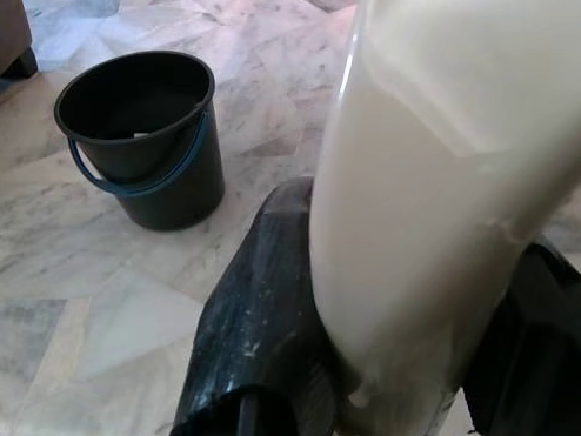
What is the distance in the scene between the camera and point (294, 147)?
118.4 cm

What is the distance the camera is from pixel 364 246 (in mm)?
82

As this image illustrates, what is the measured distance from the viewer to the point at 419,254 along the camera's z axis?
0.077 metres

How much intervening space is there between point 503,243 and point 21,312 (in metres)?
1.052

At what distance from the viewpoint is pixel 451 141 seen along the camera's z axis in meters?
0.070

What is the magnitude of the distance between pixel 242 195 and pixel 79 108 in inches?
14.54

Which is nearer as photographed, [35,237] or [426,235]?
[426,235]

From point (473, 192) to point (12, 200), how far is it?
128.0 centimetres

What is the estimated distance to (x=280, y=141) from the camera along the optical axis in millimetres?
1202

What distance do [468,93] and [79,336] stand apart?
3.167 ft

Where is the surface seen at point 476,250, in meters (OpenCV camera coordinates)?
(0.030, 0.005, 0.074)

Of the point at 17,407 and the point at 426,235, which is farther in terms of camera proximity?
the point at 17,407

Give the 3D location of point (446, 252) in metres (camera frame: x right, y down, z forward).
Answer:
(0.025, 0.005, 0.075)

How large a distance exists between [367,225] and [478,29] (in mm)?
35

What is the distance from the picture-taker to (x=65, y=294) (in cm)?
97.0

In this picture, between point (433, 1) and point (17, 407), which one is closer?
point (433, 1)

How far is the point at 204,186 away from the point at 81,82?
0.305 m

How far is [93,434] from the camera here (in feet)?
2.616

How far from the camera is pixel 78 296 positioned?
963 mm

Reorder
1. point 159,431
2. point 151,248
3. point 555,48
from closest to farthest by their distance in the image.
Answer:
point 555,48
point 159,431
point 151,248

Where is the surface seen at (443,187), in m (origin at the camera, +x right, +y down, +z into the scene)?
(0.024, -0.005, 0.072)

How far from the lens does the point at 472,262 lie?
76 millimetres

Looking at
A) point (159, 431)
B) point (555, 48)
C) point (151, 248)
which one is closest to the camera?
point (555, 48)
